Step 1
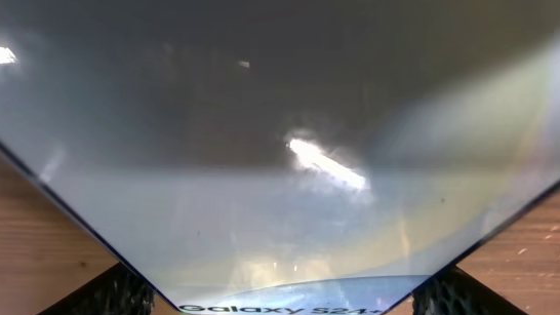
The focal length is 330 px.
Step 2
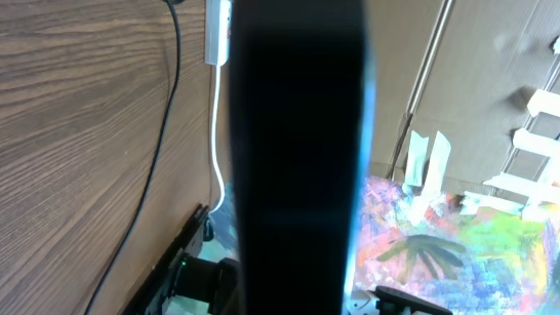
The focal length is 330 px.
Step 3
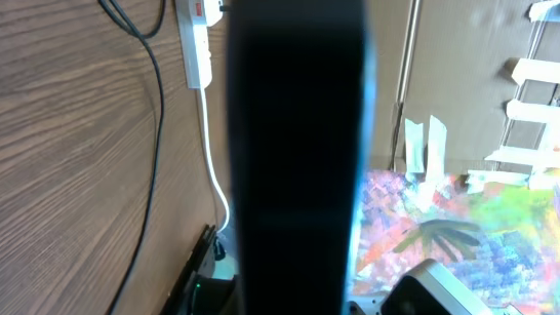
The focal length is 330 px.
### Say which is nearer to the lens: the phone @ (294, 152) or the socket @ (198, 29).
The phone.

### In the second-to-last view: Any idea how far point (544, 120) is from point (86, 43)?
103.4cm.

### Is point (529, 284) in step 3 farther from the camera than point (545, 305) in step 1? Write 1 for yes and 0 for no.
1

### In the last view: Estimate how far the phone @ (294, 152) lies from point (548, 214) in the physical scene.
132.3cm.

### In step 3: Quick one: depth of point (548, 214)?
103.4cm.

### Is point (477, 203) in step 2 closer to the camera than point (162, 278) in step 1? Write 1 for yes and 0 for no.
0

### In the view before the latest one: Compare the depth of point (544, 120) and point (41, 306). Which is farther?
Point (544, 120).

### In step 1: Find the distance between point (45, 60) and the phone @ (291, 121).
3.6cm.

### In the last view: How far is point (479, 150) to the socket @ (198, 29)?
85.6cm.

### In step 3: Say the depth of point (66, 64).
29.6cm.

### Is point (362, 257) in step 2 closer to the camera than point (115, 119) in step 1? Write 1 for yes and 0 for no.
0

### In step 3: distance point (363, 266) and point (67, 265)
110.9cm.

